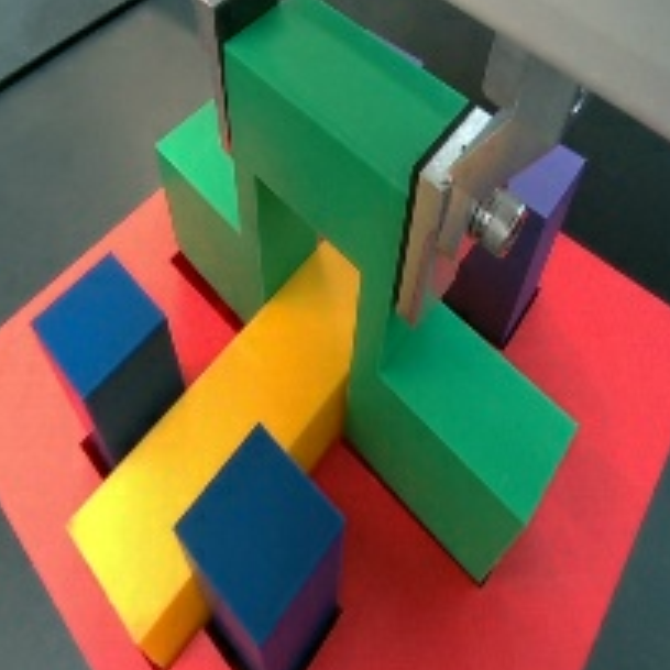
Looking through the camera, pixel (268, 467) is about 130mm away.
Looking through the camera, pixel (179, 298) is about 223mm away.
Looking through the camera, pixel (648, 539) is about 240mm away.
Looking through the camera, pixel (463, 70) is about 327mm away.
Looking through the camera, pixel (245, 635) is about 119mm away.
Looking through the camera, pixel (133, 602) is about 141mm away.
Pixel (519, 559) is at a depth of 180mm.
